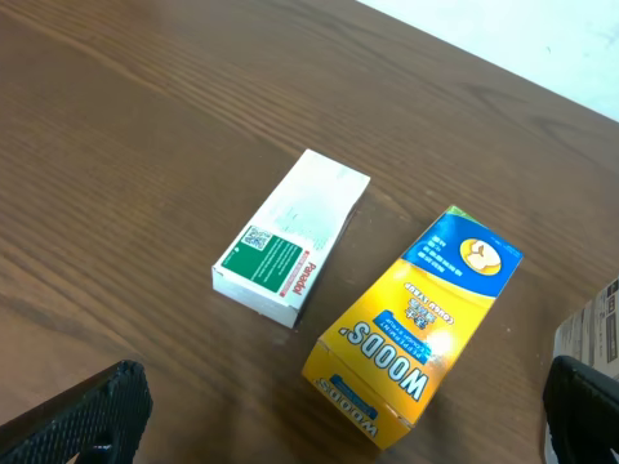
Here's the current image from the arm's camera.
Is the width of the yellow box above 0.024 metres? -> Yes.
